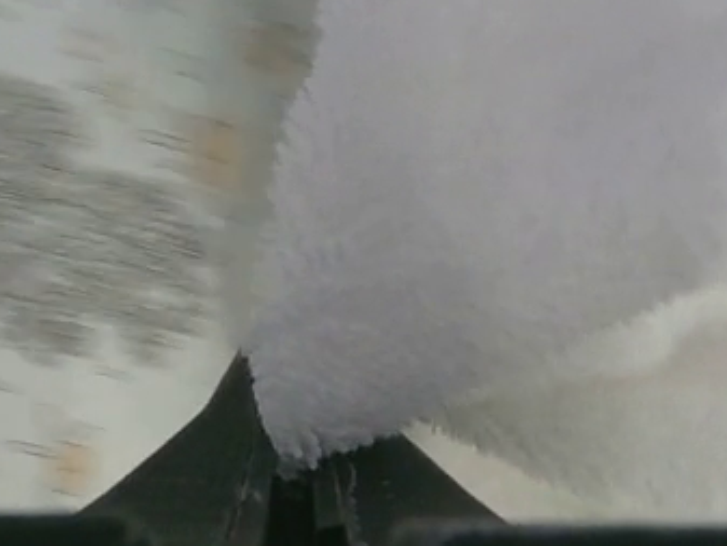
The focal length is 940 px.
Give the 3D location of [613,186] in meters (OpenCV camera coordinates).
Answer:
(0.043, -0.015, 0.165)

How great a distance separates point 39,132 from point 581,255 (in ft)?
0.436

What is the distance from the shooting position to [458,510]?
3.27 inches

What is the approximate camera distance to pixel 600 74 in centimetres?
16.4

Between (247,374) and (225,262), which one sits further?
(225,262)

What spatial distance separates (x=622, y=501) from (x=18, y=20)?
0.561 feet

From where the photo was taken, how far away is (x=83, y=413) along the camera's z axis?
244mm

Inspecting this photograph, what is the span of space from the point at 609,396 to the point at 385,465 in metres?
0.104

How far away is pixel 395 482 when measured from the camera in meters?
0.088

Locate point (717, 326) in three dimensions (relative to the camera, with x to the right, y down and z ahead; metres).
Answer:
(0.066, 0.010, 0.180)

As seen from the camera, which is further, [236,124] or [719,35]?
[236,124]

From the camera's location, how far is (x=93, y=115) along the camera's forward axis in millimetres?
219

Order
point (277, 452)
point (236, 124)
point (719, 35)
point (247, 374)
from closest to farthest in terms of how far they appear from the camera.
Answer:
point (277, 452) < point (247, 374) < point (719, 35) < point (236, 124)

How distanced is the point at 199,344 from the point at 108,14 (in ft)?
0.273

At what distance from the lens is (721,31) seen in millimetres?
167

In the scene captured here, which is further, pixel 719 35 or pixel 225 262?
pixel 225 262

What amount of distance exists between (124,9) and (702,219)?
0.132 metres

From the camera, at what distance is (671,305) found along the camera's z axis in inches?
6.90

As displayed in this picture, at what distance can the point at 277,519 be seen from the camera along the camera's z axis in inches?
3.46

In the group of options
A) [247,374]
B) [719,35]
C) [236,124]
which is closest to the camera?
[247,374]

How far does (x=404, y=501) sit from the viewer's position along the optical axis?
83 millimetres

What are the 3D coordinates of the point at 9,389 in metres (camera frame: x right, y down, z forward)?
(-0.094, 0.031, 0.243)

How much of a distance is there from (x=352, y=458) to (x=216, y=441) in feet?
0.049
